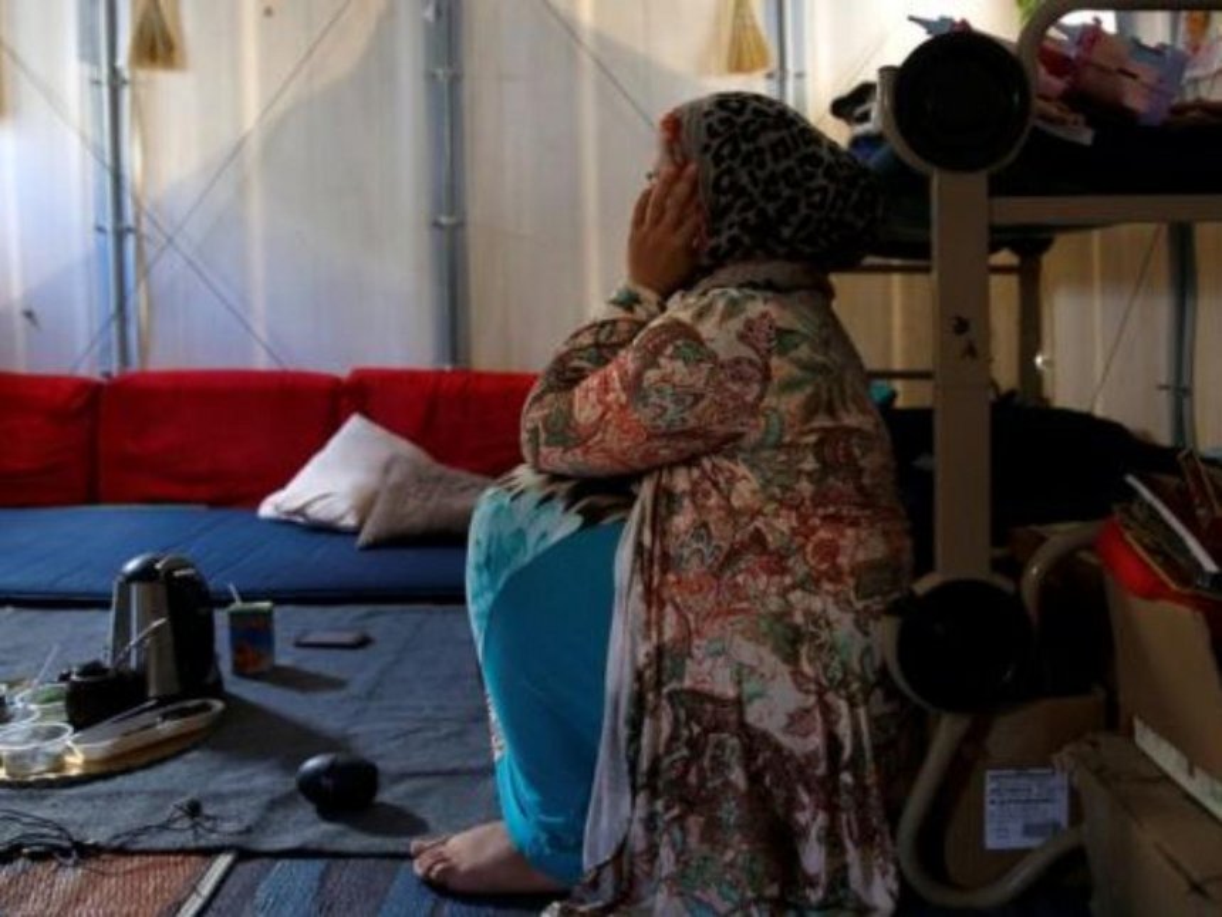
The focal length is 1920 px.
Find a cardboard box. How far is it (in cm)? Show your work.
Pixel: (1012, 785)
Opposite edges: (952, 882), (1072, 695)
Size in pixels = sqrt((1072 - 952)**2 + (882 - 695)**2) = 222 px
Real size ~ 34.0 cm
Depth = focal length * real size / size in pixels = 1920 * 34.0 / 222 = 294.1 cm
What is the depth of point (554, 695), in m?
2.933
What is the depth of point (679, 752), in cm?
286.3
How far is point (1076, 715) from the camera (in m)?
2.927
